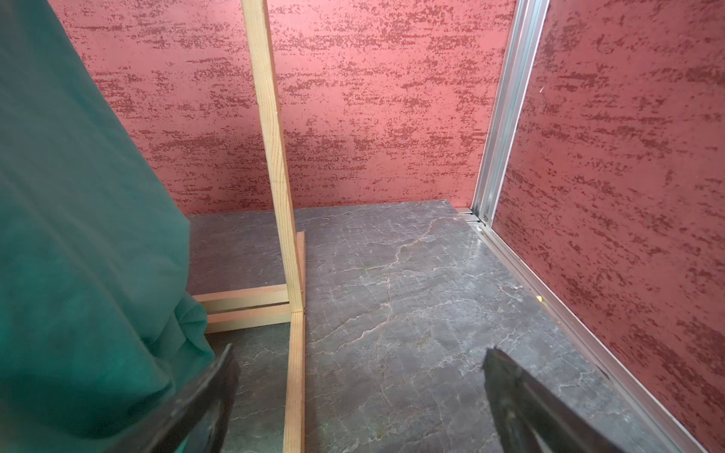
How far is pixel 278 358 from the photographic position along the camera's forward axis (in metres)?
0.24

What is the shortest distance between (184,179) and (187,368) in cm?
37.7

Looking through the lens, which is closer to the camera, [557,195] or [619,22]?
[619,22]

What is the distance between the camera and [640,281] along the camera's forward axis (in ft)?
0.86

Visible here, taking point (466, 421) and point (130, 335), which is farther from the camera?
point (466, 421)

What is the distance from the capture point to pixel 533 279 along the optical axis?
38.8 centimetres

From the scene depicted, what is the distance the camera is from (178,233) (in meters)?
0.20

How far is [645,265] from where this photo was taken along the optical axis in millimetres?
257

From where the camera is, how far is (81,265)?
12.4cm

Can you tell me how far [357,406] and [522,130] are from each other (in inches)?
17.87

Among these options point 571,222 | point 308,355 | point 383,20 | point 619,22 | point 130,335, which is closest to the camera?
point 130,335

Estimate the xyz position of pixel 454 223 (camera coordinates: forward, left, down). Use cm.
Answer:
(44.6, -16.8, 0.3)

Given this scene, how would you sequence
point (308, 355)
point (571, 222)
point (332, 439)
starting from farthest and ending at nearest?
point (571, 222)
point (308, 355)
point (332, 439)

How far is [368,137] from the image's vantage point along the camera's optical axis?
45.6 cm

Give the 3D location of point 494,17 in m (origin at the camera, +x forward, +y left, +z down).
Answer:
(0.393, -0.212, -0.295)

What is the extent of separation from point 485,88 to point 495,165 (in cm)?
12.8

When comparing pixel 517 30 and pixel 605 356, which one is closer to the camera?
pixel 605 356

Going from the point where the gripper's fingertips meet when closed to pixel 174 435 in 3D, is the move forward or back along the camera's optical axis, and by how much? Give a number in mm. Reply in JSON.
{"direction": "back", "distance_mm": 32}

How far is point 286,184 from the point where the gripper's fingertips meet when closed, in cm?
14.3

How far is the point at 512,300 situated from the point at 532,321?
2.9cm

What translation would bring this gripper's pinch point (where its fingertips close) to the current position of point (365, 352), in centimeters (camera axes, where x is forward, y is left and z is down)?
(15.1, -0.6, 6.7)

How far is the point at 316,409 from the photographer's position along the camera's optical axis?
0.20 m

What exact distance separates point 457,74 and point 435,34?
68mm

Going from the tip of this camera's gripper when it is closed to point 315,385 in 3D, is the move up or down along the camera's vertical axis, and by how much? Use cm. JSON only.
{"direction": "down", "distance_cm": 8.2}

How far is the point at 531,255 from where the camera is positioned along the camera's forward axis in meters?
0.42

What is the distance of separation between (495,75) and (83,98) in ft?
1.70

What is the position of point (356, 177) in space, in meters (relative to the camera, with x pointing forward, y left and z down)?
(0.488, 0.004, -0.079)
